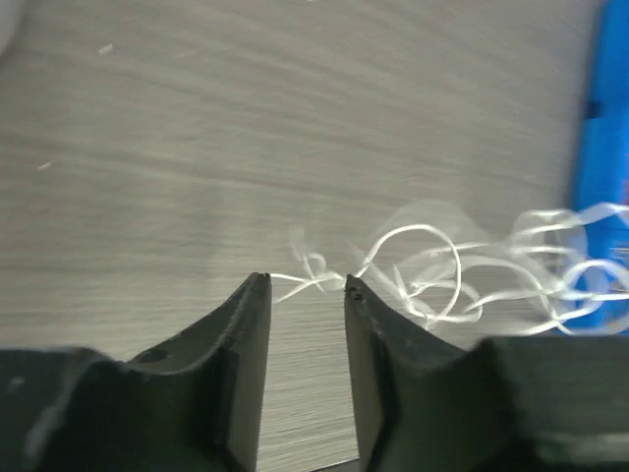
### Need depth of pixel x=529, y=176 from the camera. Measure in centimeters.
Approximately 44 cm.

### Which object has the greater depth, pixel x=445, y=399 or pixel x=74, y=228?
That would be pixel x=74, y=228.

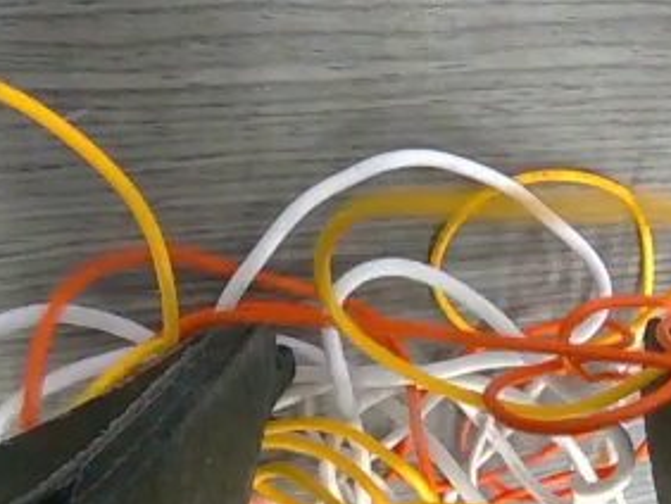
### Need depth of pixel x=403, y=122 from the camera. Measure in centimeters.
Approximately 15 cm.

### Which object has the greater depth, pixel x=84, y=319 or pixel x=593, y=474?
That would be pixel x=593, y=474.

